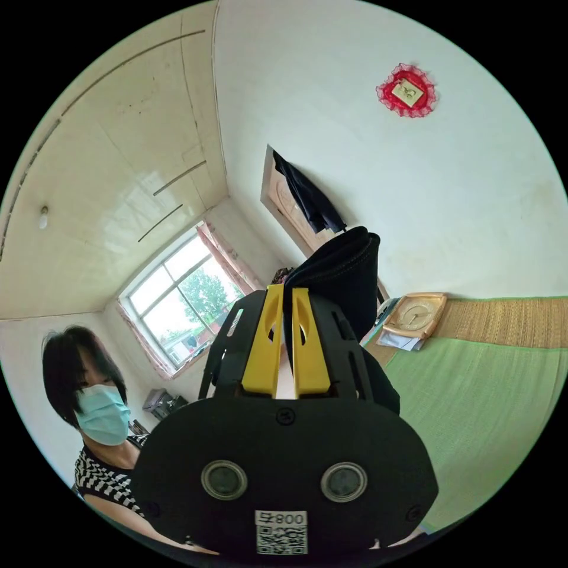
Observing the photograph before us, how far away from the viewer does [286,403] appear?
48 mm

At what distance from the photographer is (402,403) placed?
0.34 metres
